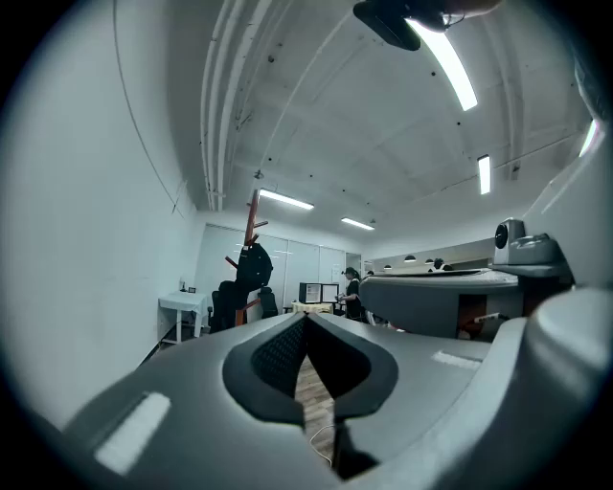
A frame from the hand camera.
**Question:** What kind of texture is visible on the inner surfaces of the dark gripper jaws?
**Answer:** A fine, grid-like texture.

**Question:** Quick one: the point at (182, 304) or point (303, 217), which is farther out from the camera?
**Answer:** It would be point (303, 217).

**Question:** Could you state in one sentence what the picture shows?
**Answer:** The picture shows a fisheye view of a workroom, with a dark gripper and grey equipment in the foreground and a coat stand, tables, monitors and a person in the background.

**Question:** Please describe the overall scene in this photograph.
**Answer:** The wide-angle view shows an indoor room with pale walls, exposed ceiling pipes and bright linear lights. Grey equipment and a dark gripper fill the foreground, while a wooden stand draped with dark items and a white table are visible further back on the left. Near the centre of the background, a person in dark clothing is beside a table with monitors on it.

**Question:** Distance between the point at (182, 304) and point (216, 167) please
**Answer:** roughly 2.04 metres

